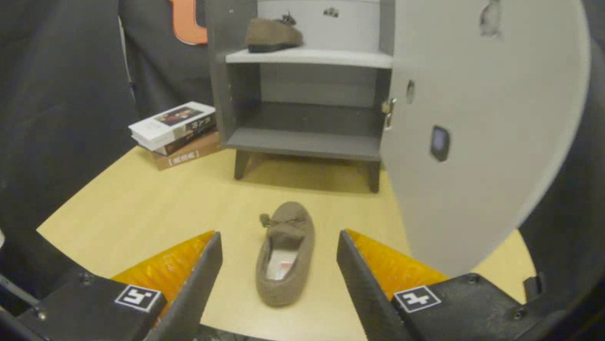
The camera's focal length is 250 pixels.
Of the spot at (163, 107) and the table at (139, 213), the one in front from the camera's view is the table at (139, 213).
Going straight from the spot at (163, 107) to the grey shoe cabinet at (232, 11) covers seven hundred twelve millimetres.
The picture puts the grey shoe cabinet at (232, 11) at a depth of four hundred twenty-four millimetres.
The spot at (179, 56) sits deeper in the scene than the spot at (360, 113), by one hundred fourteen millimetres.
The 3D distance between the spot at (179, 56) and the table at (139, 213) comes to seven hundred twenty-eight millimetres.
